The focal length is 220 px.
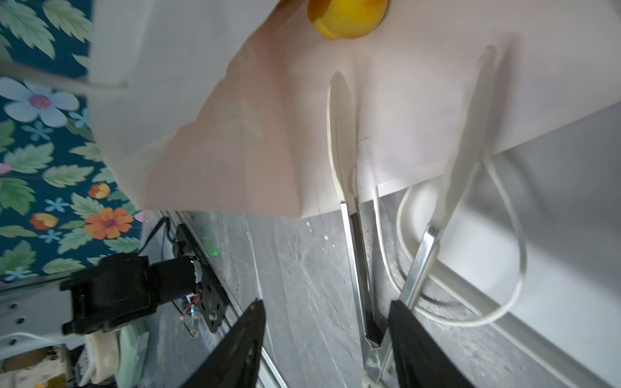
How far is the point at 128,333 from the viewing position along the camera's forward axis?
1.800 ft

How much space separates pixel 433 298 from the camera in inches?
6.56

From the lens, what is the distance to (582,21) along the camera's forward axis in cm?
11.5

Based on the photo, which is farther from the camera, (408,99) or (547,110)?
(408,99)

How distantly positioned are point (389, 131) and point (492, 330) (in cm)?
14.8

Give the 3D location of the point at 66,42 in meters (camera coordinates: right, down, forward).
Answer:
(-0.456, -0.238, 0.385)

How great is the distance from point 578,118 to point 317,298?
0.24 metres

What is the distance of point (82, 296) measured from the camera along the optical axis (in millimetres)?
264

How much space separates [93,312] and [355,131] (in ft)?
1.21

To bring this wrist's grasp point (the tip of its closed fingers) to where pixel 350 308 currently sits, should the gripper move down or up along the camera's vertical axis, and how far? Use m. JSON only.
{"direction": "down", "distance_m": 0.060}

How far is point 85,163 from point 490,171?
28.00 inches

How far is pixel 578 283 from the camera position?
11.9 centimetres

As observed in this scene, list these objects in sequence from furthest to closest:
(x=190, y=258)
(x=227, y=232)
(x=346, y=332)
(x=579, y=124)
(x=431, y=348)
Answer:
(x=190, y=258) > (x=227, y=232) > (x=346, y=332) > (x=579, y=124) > (x=431, y=348)

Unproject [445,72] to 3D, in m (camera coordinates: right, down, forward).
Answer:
(0.084, -0.075, 0.151)

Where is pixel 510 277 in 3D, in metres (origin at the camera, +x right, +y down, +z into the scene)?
(0.117, 0.053, 0.137)

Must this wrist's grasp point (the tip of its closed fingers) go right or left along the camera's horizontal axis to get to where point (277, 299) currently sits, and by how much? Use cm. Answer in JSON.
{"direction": "left", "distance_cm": 5.7}

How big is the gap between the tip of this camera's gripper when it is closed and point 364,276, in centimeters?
10.2

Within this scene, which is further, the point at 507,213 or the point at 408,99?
the point at 408,99

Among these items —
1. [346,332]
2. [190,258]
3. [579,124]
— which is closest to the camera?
[579,124]

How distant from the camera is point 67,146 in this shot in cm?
44.3

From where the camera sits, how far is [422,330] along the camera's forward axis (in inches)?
2.75

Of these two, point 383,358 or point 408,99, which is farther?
point 408,99

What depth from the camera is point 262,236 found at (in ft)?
0.96

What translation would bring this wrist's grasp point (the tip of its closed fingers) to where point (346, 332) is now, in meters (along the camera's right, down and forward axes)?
(0.023, 0.083, 0.120)

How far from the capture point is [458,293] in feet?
0.51

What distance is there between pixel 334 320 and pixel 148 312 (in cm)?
27.2

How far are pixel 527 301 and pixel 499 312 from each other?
1.7cm
